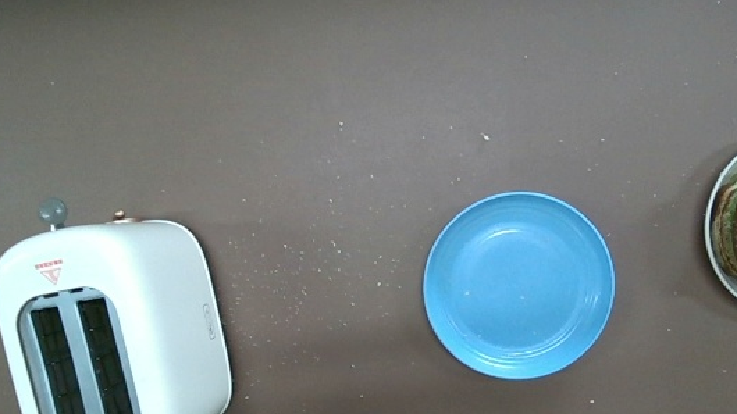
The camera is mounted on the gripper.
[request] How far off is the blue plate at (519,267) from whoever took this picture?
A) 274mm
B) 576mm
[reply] B)
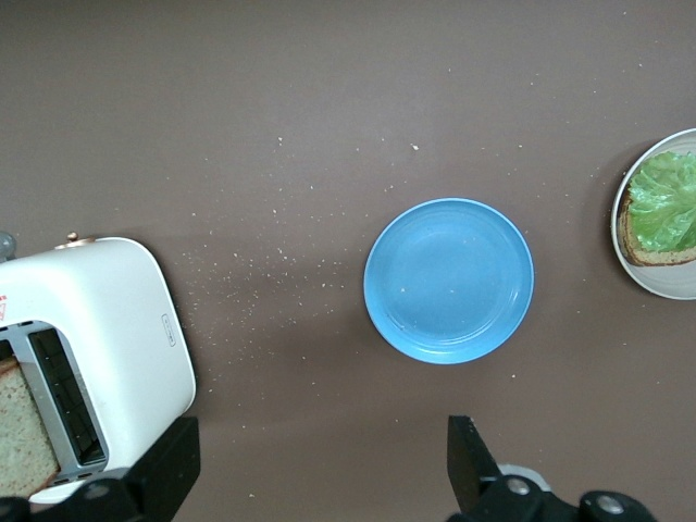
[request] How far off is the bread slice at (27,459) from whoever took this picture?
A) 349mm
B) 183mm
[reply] A)
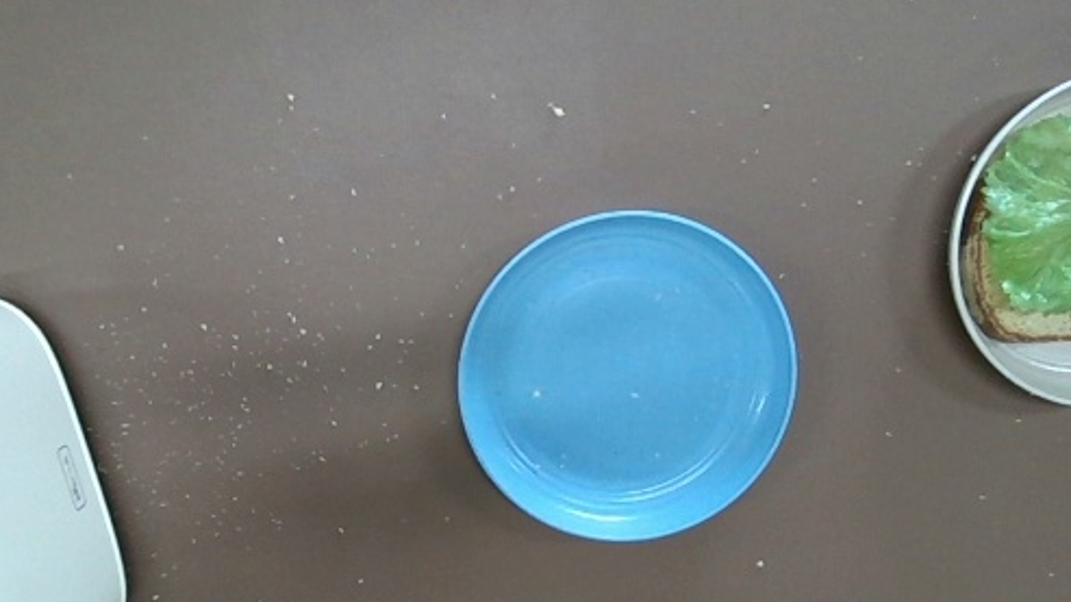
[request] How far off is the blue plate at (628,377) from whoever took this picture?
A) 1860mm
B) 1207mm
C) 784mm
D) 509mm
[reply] D)
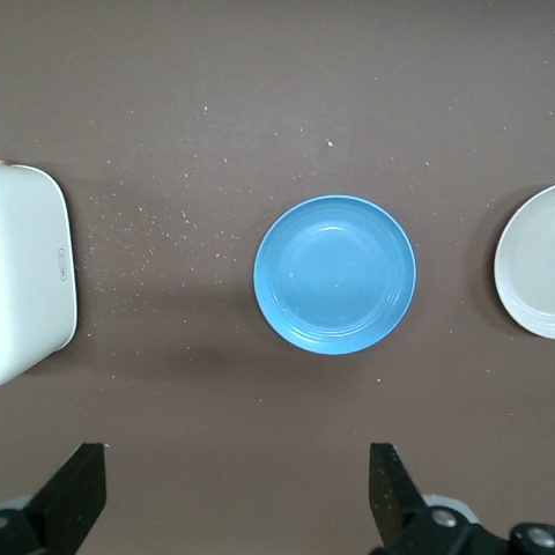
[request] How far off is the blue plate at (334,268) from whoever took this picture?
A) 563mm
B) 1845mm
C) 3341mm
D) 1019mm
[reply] A)
